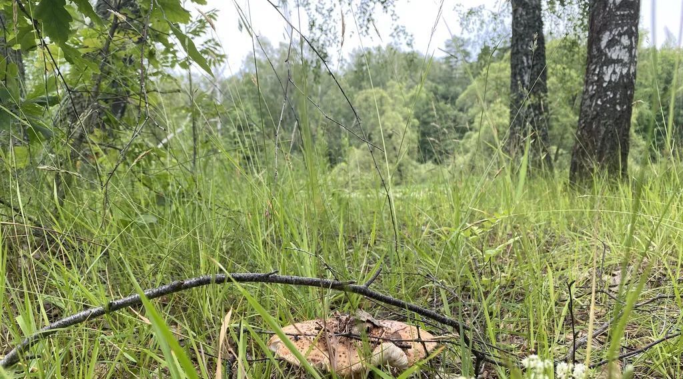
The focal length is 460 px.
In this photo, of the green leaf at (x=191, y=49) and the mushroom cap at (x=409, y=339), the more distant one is the green leaf.
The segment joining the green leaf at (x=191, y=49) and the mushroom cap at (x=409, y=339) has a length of 38.9 cm.
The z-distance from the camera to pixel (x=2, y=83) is 54.6 cm.
